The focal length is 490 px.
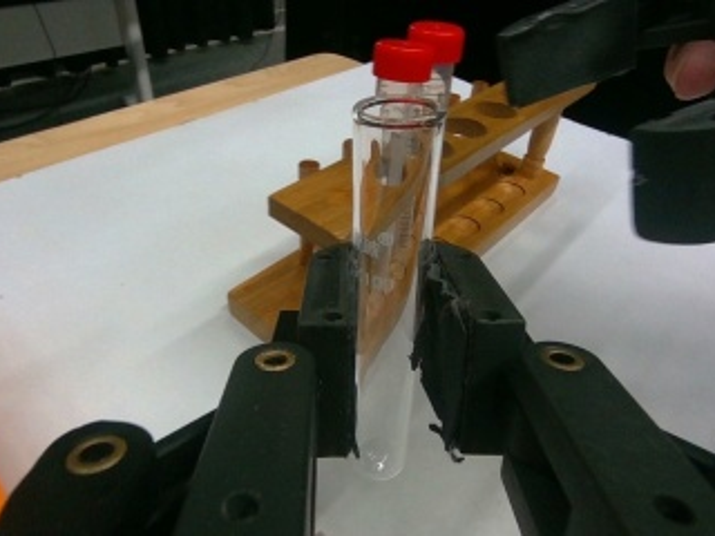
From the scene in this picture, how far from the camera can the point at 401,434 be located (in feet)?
0.368

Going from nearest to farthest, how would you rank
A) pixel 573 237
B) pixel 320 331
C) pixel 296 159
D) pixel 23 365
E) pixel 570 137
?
pixel 320 331 < pixel 23 365 < pixel 573 237 < pixel 296 159 < pixel 570 137

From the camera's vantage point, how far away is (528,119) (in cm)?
24.6

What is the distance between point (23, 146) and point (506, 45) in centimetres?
39.2

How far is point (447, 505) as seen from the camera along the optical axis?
182 mm

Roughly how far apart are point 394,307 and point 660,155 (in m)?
0.052

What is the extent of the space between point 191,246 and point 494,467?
19.6cm

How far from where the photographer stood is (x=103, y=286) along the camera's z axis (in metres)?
0.249

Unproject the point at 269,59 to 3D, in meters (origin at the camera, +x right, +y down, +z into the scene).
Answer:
(-0.408, -0.964, 2.224)

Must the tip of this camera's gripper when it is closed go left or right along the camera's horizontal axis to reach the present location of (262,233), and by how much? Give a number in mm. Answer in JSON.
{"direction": "left", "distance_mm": 64}

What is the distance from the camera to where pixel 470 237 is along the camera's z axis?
28.4 cm

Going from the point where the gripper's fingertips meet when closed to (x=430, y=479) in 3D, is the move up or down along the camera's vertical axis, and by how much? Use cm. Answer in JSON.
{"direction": "down", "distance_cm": 7.5}

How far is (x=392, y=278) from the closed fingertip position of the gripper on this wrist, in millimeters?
33

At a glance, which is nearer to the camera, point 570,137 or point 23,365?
point 23,365

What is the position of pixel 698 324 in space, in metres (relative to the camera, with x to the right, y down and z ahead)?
(0.186, 0.031, 0.268)

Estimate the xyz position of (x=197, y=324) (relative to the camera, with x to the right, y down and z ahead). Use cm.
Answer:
(-7.8, 2.8, 23.6)

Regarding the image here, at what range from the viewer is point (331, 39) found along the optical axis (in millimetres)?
1290

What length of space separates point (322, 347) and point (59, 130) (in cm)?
43.5

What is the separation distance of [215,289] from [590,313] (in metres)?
0.203

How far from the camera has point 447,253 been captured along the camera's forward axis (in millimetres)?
88

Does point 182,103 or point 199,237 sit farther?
point 182,103

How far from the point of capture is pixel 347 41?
125.3 centimetres

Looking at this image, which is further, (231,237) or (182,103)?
(182,103)

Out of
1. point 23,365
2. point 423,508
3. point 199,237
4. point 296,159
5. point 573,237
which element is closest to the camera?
point 423,508

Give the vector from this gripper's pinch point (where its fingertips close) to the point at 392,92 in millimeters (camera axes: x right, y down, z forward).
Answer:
(6, -69, 57)

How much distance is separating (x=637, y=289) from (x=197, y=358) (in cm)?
24.8

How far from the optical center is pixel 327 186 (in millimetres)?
181
